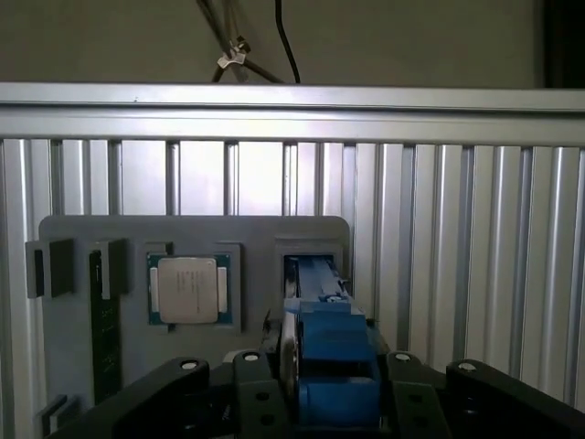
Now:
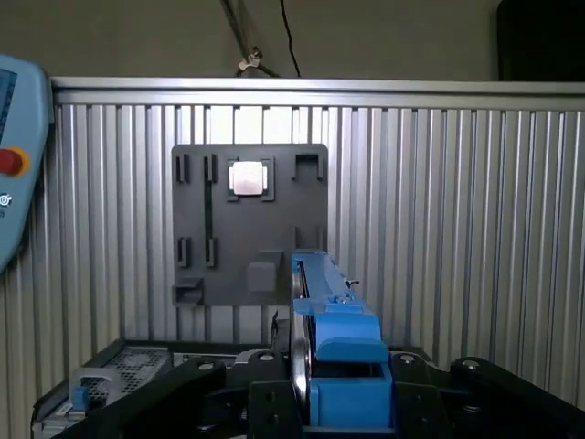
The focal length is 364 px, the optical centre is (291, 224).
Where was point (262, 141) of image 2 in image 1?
[225, 209]
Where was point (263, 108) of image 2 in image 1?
[226, 144]
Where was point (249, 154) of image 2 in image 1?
[196, 237]
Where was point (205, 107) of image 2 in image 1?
[110, 141]
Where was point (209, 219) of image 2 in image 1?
[114, 365]
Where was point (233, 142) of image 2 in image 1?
[168, 211]
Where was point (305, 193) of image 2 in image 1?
hidden
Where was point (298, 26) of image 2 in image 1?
[296, 16]
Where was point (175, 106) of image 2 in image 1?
[53, 139]
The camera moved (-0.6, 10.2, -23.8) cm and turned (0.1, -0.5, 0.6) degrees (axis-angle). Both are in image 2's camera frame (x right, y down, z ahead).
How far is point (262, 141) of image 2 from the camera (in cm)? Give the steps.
Same point in image 1: (225, 209)
Lens distortion: small
With the camera's turn undone = (225, 209) rotated by (-0.1, 0.5, -0.6) degrees = (228, 210)
Parallax in y = 210 - 141 = 69 px
Pixels from centre = 210 - 224 = -14 px
Depth = (focal length × move down - pixels from centre × move ahead) / parallax = (364 × 10.2 - (-14) × (-23.8)) / 69 = (3712.8 - 333.2) / 69 = 3379.6 / 69 = 49.0 cm
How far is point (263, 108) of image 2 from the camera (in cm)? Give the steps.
Same point in image 1: (226, 144)
Lens distortion: small
With the camera's turn undone = (226, 144) rotated by (-0.1, 0.5, -0.6) degrees = (228, 145)
Parallax in y = 145 - 108 = 37 px
Pixels from centre = 145 - 224 = -79 px
Depth = (focal length × move down - pixels from centre × move ahead) / parallax = (364 × 10.2 - (-79) × (-23.8)) / 37 = (3712.8 - 1880.2) / 37 = 1832.6 / 37 = 49.5 cm
